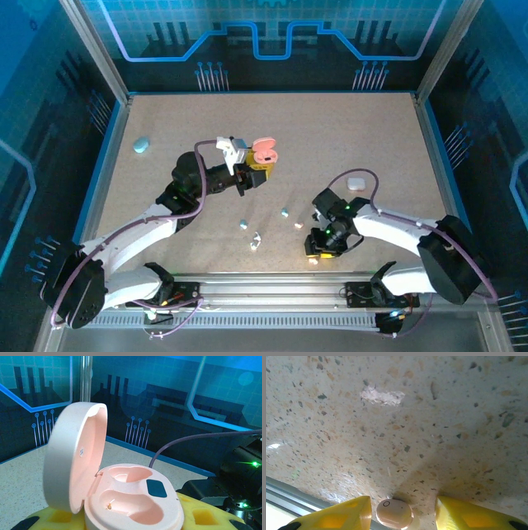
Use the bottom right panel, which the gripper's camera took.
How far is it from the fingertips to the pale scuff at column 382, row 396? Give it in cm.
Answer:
5.9cm
